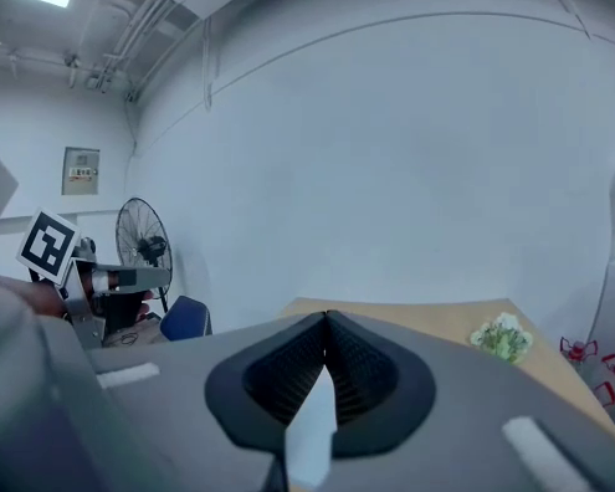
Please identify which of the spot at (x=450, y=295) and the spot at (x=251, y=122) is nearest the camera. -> the spot at (x=450, y=295)
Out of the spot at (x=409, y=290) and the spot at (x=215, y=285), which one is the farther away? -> the spot at (x=215, y=285)
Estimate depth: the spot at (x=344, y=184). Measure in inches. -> about 32.7 inches
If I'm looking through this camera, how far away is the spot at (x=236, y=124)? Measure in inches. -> about 43.7 inches
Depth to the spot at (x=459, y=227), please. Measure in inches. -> about 24.8 inches
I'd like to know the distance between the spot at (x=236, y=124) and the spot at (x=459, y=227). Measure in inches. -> about 57.0 inches
